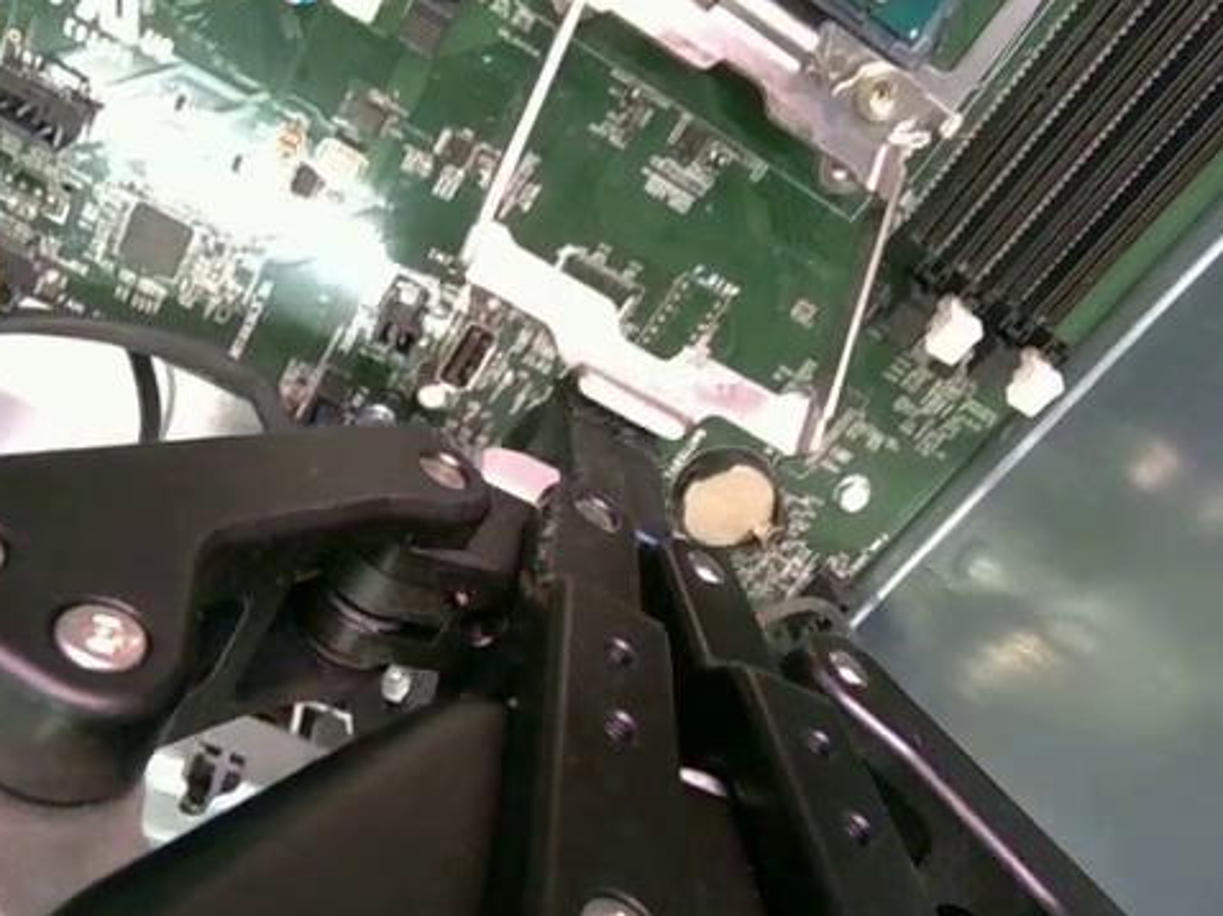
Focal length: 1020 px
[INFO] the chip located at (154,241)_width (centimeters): 1
